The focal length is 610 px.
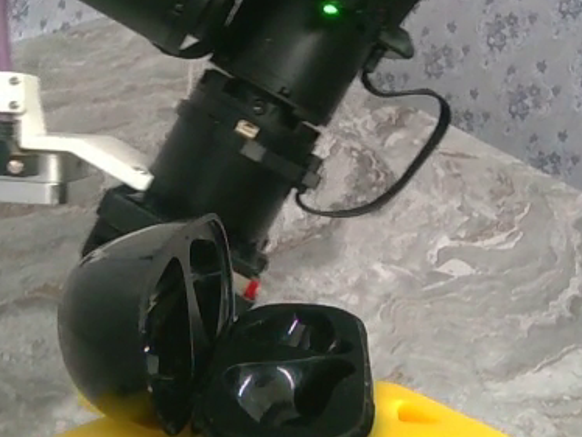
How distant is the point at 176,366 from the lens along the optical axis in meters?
0.07

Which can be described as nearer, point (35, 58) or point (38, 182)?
point (38, 182)

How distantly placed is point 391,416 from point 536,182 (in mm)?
635

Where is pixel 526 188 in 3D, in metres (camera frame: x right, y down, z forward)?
(0.246, -0.031, 0.644)

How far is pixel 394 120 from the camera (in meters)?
0.69

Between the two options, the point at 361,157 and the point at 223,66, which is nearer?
the point at 223,66

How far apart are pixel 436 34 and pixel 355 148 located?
232mm

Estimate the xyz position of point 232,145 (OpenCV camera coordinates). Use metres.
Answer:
(-0.022, -0.028, 0.229)

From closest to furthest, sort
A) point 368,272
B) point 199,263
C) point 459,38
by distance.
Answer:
point 199,263, point 368,272, point 459,38

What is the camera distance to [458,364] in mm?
442

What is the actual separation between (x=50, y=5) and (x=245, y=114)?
1.892 feet

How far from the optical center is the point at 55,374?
36.6cm

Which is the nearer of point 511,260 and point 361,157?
point 511,260

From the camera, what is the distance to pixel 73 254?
440mm

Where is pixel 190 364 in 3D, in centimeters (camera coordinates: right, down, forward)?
(-1.3, 1.8, 7.7)

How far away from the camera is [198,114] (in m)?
0.23

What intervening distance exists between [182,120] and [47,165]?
0.06 metres

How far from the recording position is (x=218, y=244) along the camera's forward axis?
0.10m

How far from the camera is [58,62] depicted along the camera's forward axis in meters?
0.64

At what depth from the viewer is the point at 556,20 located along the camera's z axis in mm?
676

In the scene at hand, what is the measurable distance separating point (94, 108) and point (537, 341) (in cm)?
44.4

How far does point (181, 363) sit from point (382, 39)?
192 millimetres

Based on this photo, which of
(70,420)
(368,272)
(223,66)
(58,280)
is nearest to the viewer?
(223,66)
